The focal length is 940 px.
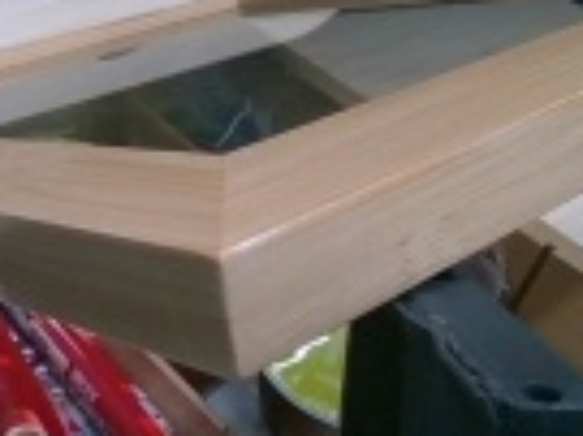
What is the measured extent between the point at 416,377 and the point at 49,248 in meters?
0.04

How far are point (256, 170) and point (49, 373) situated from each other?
14.2cm

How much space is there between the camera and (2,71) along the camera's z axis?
0.30 metres

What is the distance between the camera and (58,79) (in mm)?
291

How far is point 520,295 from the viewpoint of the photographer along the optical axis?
1.050 ft

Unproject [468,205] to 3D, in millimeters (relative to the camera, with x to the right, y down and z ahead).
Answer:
(17, -1, 101)

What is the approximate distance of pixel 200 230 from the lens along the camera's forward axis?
3.36 inches

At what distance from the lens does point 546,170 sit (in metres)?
0.11

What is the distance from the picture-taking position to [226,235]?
8.3cm

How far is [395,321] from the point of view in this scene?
92mm

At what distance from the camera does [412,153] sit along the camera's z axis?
0.322 ft

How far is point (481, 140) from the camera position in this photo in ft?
0.33

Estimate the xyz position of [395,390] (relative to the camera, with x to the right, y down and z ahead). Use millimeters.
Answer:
(9, 16, 92)

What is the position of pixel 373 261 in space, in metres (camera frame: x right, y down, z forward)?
(0.007, 0.004, 0.092)
